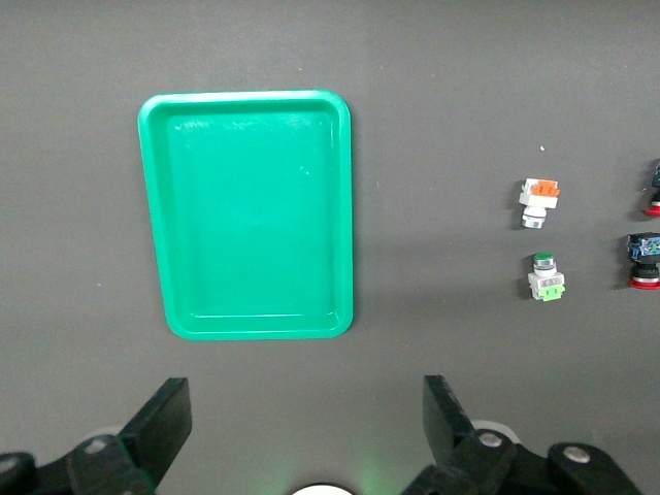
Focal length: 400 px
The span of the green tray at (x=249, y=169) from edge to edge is 10.3 inches.
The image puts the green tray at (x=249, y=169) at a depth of 20.9 inches.
